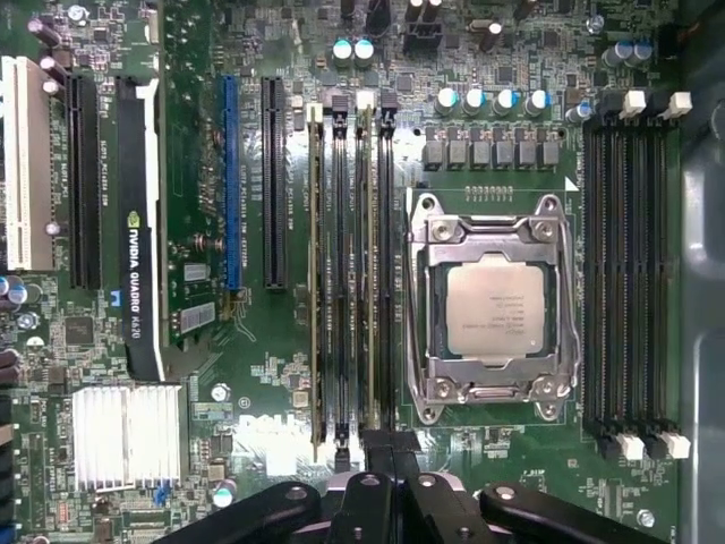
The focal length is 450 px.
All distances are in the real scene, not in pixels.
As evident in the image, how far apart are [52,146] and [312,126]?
0.378 ft

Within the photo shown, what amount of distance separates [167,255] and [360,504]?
8.4 centimetres

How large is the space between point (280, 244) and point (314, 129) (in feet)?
0.164

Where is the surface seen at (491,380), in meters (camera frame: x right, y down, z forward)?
(0.058, 0.045, 0.198)

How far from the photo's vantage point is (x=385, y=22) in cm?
19.5

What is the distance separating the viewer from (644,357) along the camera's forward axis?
8.04 inches

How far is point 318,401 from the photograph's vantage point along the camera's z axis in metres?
0.198

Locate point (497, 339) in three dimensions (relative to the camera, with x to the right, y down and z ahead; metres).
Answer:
(0.060, 0.027, 0.197)

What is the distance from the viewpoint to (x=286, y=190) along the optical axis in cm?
19.8

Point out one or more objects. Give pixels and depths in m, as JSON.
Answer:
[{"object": "green motherboard", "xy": [228, 204], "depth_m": 0.188}, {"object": "silver processor", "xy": [493, 312], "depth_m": 0.196}]

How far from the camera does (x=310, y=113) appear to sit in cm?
17.7

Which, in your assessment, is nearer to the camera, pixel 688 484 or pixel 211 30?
pixel 211 30

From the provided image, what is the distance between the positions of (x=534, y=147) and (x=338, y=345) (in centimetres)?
12.2

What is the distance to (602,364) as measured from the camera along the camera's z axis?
0.204 m

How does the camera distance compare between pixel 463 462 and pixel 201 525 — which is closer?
pixel 201 525

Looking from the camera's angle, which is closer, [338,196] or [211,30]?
[211,30]

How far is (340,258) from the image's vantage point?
0.650 feet

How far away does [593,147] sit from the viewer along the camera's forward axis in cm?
19.9
